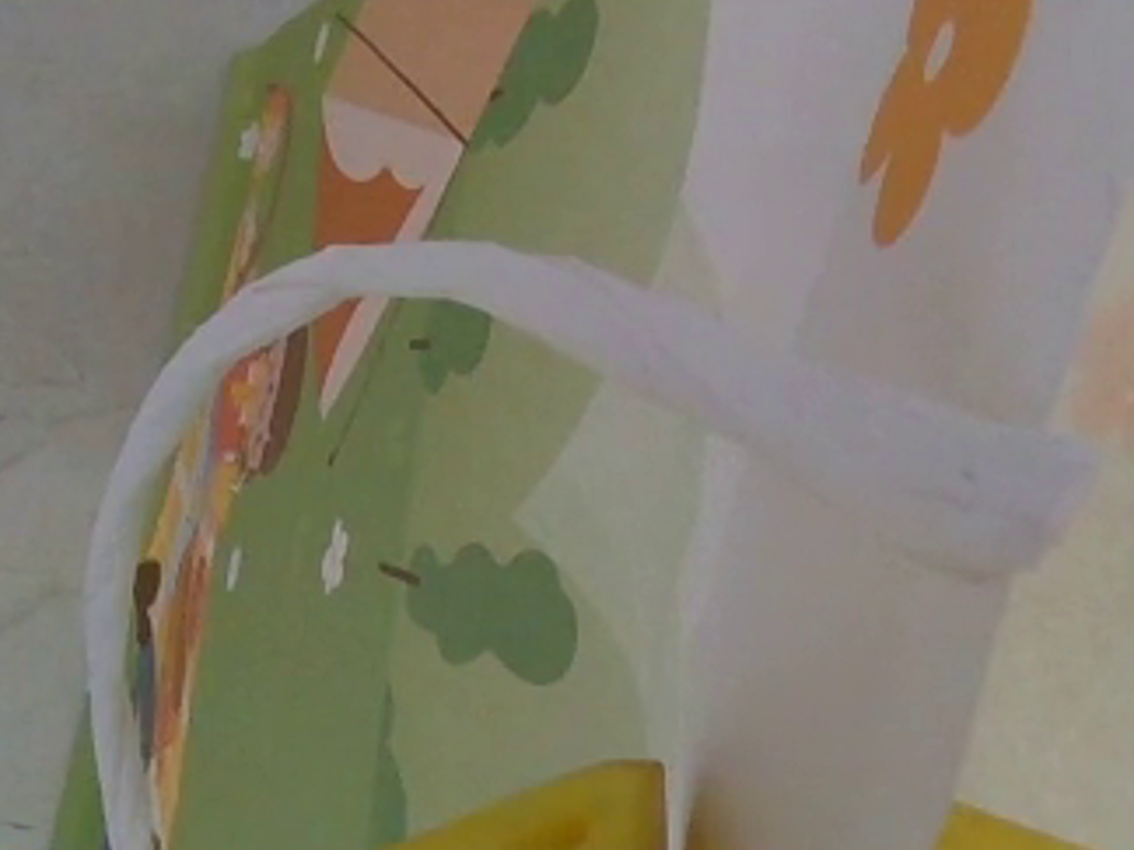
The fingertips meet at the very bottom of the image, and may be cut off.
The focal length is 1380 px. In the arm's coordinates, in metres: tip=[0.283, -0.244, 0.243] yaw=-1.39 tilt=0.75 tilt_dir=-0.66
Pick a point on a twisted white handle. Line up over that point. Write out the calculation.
Twisted white handle: pixel (309, 313)
Where the gripper would land: (322, 636)
Offset right in the image ≈ 0.010 m
Offset up in the image ≈ 0.039 m
Image right, in the arm's axes = (cos(yaw), sin(yaw)) = (cos(-1.39), sin(-1.39)) = (0.180, -0.984)
Image up, in the arm's axes = (-sin(yaw), cos(yaw)) = (0.984, 0.180)
Move = offset right * image right + offset up * image up = 0.010 * (0.180, -0.984) + 0.039 * (0.984, 0.180) = (0.040, -0.003) m
Target = tip + move = (0.283, -0.244) + (0.040, -0.003) = (0.323, -0.247) m
Length of the move = sqrt(0.040^2 + (-0.003)^2) = 0.040 m
Lined up to begin with (within 0.02 m)? 0.040 >= 0.02, so no
